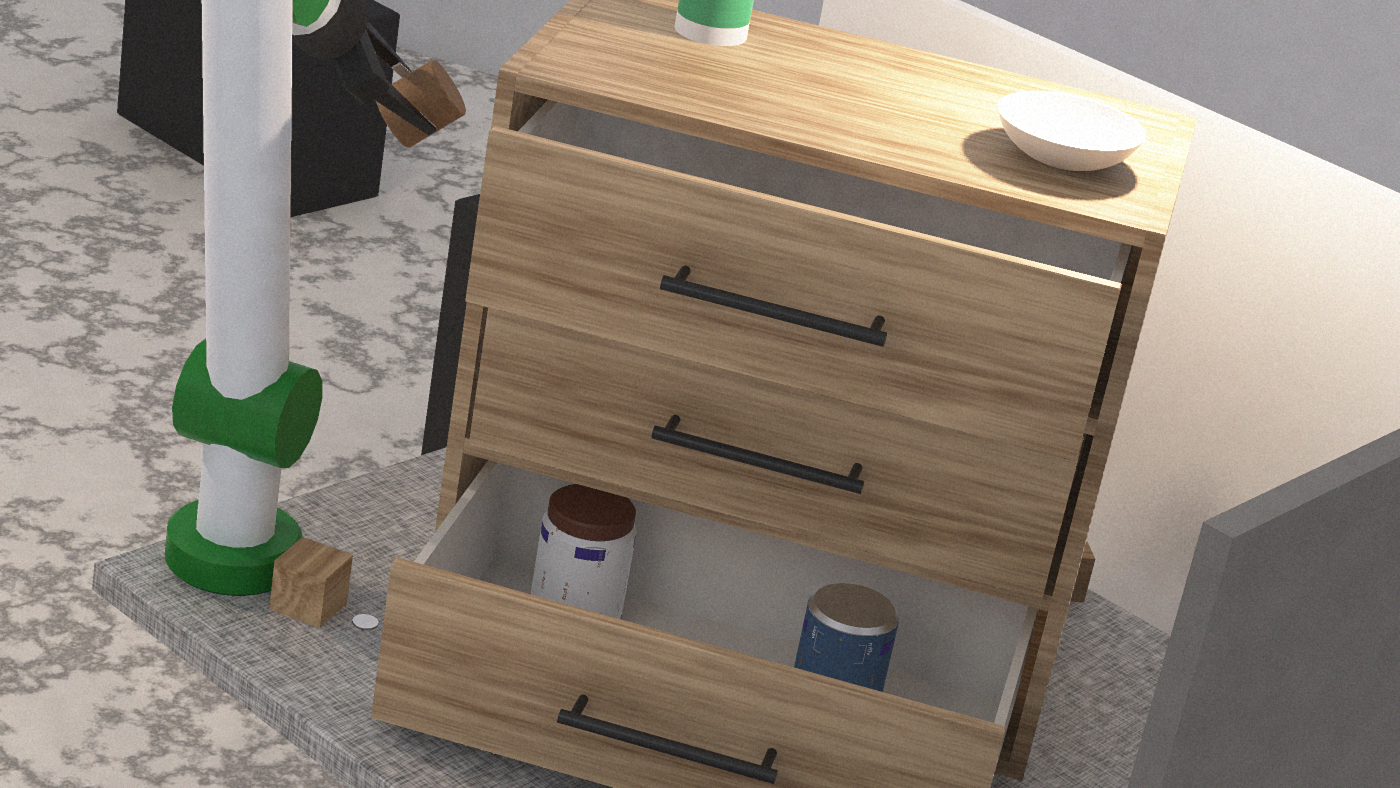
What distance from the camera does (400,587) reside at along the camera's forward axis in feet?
6.848

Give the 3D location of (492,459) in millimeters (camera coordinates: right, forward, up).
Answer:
(-169, 2243, -53)

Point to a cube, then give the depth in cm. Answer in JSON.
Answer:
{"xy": [310, 582], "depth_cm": 225.9}

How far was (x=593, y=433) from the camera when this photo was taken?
7.204ft

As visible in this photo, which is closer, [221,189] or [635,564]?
[221,189]

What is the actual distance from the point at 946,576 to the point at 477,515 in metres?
0.393

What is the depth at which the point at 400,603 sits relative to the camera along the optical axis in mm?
2093

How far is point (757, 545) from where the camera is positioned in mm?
2313

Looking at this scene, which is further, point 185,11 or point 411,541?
point 185,11

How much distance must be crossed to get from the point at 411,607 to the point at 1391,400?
0.889 meters

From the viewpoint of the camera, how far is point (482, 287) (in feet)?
6.847

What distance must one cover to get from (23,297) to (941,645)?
8.362 ft

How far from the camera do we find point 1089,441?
2.403 m

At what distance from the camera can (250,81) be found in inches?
80.65

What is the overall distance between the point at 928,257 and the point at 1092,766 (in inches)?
20.64

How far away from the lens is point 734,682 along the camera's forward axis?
80.65 inches

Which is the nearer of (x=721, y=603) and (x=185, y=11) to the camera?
(x=721, y=603)

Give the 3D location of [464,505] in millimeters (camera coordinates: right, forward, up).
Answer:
(-190, 2230, -90)

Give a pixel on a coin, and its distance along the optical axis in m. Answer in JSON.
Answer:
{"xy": [365, 622], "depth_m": 2.288}
